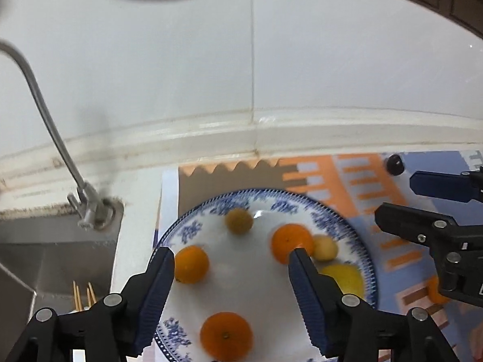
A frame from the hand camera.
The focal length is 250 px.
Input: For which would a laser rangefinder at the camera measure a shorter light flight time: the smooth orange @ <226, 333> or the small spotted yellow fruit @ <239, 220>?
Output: The smooth orange
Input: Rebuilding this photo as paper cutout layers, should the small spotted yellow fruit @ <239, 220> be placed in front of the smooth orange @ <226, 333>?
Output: No
